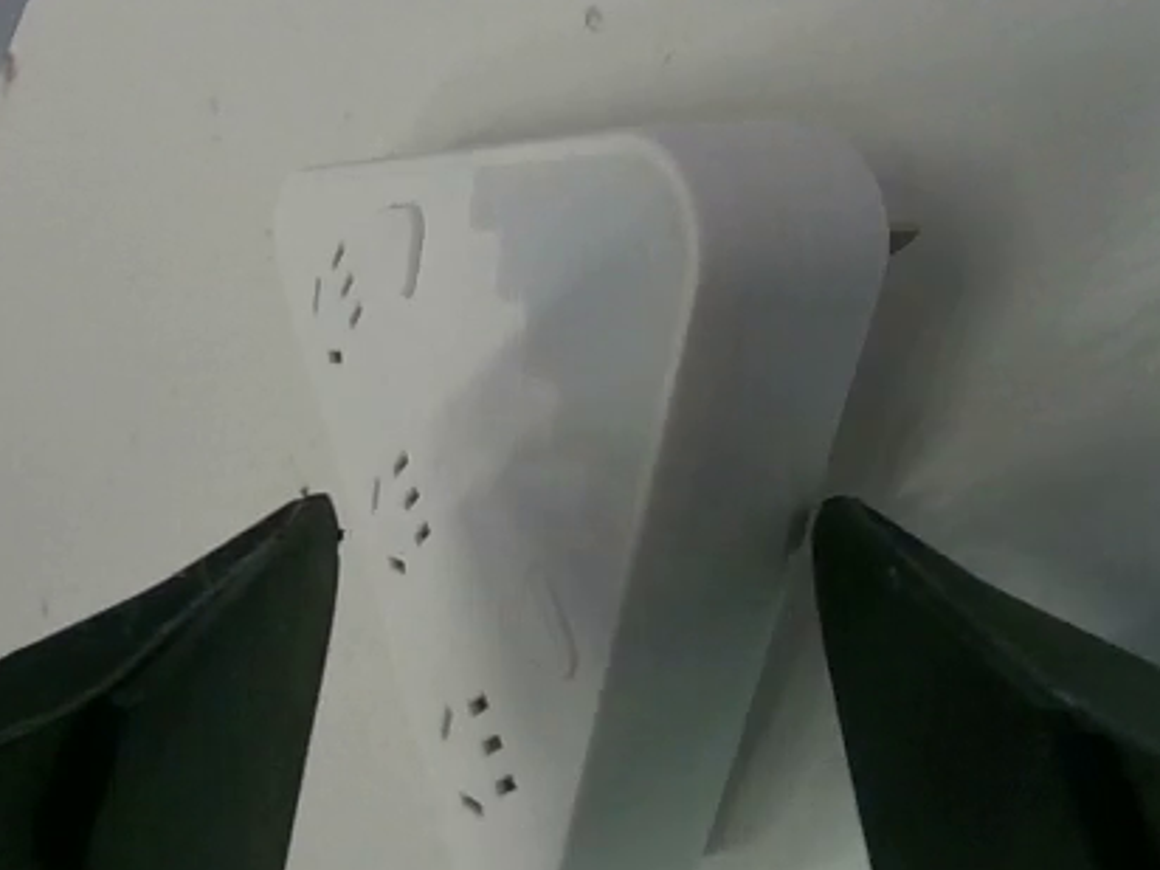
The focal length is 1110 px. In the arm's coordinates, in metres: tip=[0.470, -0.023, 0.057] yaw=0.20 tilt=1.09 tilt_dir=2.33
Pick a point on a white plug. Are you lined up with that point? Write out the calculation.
White plug: pixel (584, 344)
Spot straight below the gripper: (580, 524)
Error right in the picture: about 0.002 m
Error up in the picture: about 0.024 m
Picture right, in the arm's axes = (cos(yaw), sin(yaw)) = (cos(0.20), sin(0.20)) = (0.980, 0.199)
Picture up, in the arm's axes = (-sin(yaw), cos(yaw)) = (-0.199, 0.980)
Move = error right * picture right + error up * picture up = 0.002 * (0.980, 0.199) + 0.024 * (-0.199, 0.980) = (-0.003, 0.024) m
Goal = tip + move = (0.470, -0.023) + (-0.003, 0.024) = (0.467, 0.001) m
Length of the move = sqrt((-0.003)^2 + 0.024^2) = 0.024 m
Lined up (within 0.02 m)? 0.024 >= 0.02, so no
